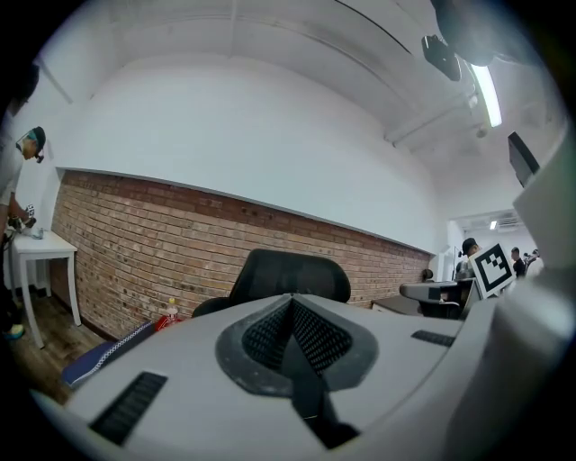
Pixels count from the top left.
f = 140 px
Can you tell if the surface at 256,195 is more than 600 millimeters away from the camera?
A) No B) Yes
B) Yes
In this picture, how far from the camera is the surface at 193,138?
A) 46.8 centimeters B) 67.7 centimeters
B) 67.7 centimeters
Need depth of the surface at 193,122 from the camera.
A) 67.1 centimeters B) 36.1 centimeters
A) 67.1 centimeters
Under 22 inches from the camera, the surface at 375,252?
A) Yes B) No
B) No
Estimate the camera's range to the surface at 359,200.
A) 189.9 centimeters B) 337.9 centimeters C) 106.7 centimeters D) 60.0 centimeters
C) 106.7 centimeters
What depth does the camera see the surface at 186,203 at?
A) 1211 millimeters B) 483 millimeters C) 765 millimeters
C) 765 millimeters
